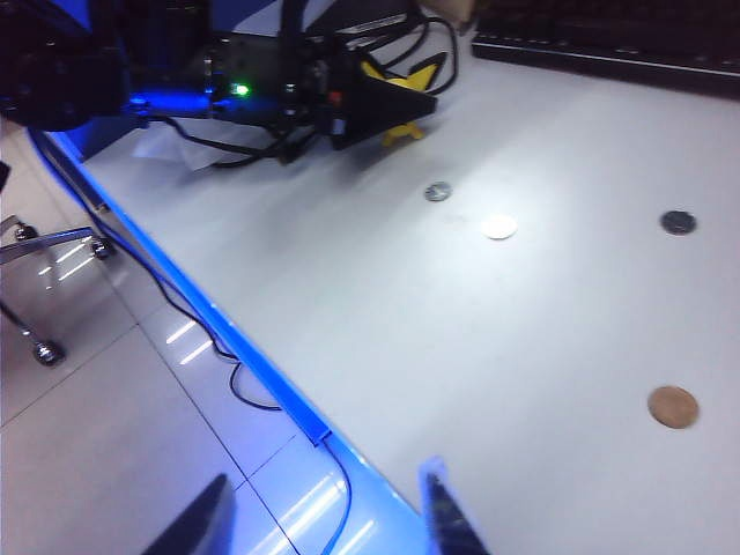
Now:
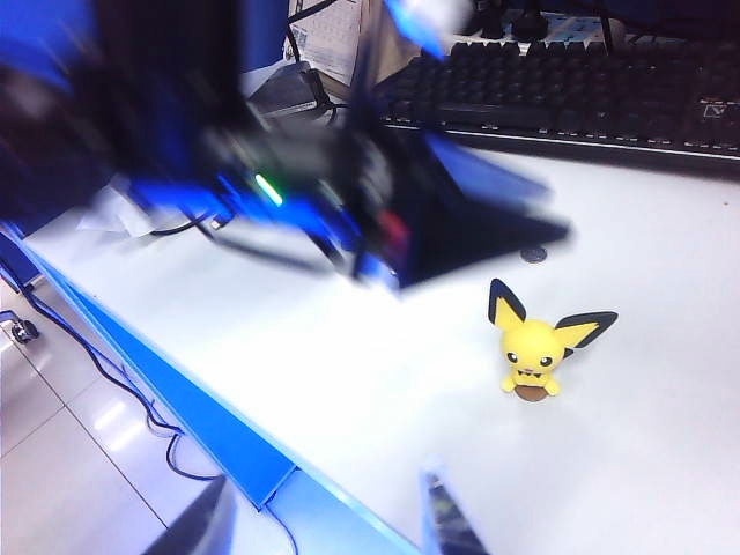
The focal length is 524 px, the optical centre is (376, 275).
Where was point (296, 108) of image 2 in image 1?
[378, 22]
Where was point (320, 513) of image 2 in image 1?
hidden
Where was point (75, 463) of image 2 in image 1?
[146, 379]
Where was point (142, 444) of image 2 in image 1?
[208, 369]
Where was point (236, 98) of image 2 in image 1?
moved
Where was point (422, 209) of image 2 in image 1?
moved
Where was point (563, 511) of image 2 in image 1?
out of view
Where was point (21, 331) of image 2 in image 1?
[100, 247]
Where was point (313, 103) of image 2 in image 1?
[401, 17]
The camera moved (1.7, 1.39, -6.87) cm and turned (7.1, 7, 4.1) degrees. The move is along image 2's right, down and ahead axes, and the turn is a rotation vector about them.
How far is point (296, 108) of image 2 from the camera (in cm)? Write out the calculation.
In image 1: (378, 22)
Lens distortion: small
Corrected for the turn = (378, 22) rotated by (-7.1, -7, -4.1) degrees = (300, 99)
Disparity in y = 99 - 108 = -9 px, too small to triangulate
Estimated depth: about 61.3 cm
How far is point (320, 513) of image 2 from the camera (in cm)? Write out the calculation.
In image 1: hidden, so can't triangulate
Estimated depth: about 101.9 cm
